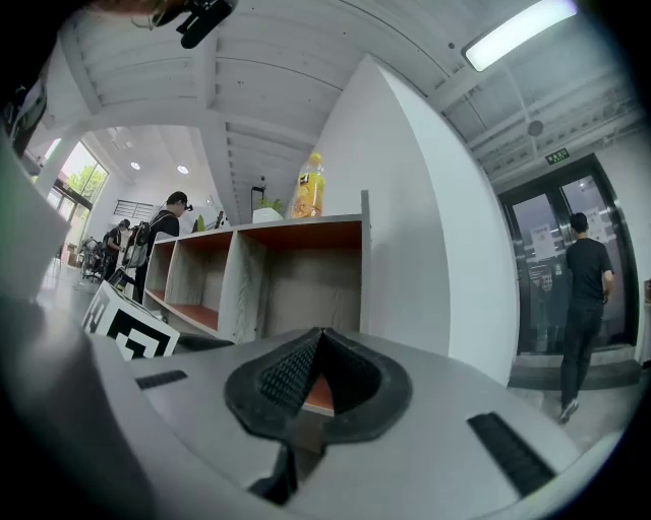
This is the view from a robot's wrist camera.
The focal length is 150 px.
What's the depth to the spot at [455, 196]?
287 mm

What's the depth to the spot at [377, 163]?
416 mm

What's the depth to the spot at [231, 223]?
3610 mm

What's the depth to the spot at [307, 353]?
88 mm

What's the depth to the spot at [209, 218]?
4980 mm

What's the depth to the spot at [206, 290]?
449 mm

